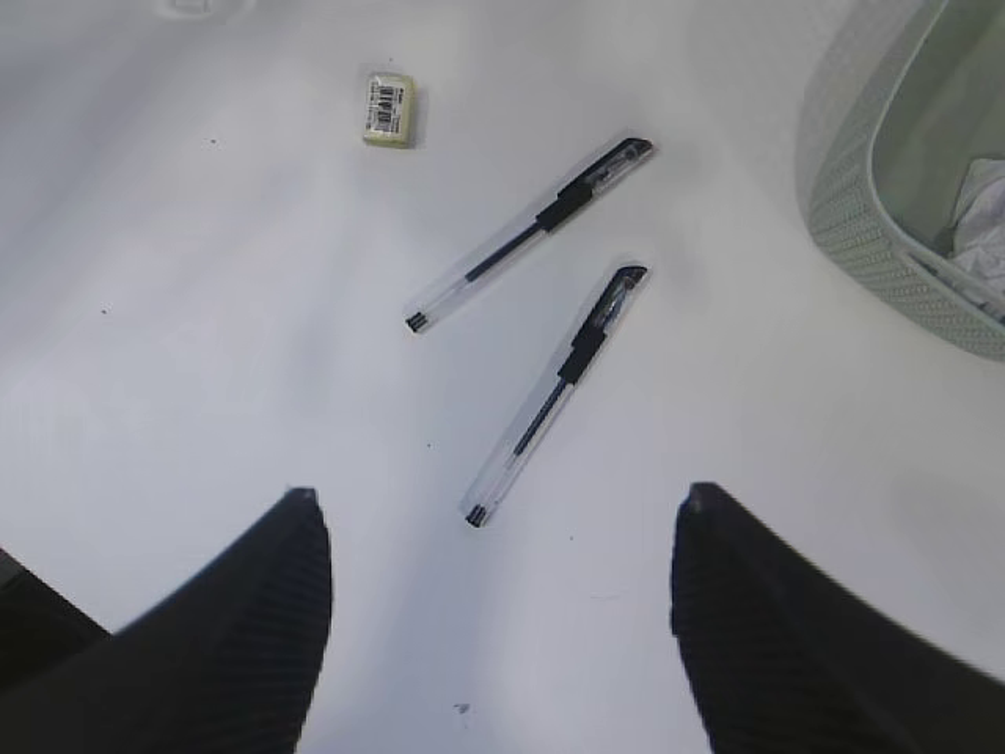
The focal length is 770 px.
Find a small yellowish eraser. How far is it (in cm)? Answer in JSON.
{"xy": [388, 90], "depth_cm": 38.2}
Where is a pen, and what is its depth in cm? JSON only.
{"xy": [507, 462], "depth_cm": 37.7}
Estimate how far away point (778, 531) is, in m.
0.377
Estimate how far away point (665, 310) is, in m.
0.385
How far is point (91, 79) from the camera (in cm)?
39.2
